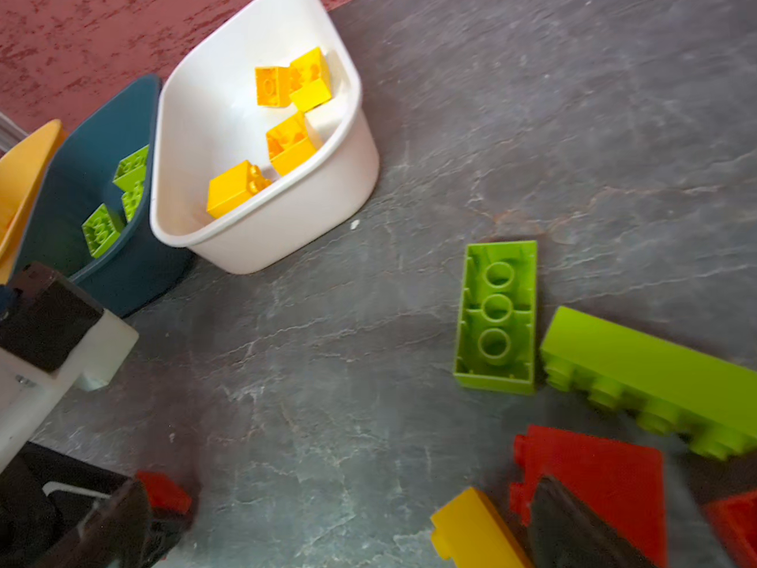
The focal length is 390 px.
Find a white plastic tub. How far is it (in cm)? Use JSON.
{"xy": [211, 123], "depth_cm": 39.5}
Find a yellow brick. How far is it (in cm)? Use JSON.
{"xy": [473, 539], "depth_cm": 13.5}
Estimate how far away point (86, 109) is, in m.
0.64
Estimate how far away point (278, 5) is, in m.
0.35
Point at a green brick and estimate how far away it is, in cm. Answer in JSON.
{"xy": [692, 395], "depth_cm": 12.6}
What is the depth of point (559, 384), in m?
0.16
